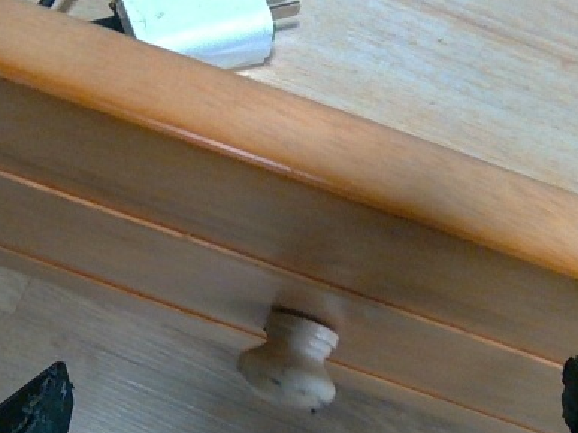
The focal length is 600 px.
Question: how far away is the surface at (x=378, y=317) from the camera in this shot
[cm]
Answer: 13.0 centimeters

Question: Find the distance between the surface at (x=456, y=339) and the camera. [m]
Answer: 0.129 meters

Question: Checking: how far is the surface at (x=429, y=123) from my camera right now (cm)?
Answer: 22.1 centimeters

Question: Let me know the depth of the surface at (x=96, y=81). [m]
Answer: 0.084 meters

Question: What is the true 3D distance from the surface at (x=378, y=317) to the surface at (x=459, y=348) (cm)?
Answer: 2.1 centimeters

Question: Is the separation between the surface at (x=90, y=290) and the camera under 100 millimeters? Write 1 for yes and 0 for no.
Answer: 0

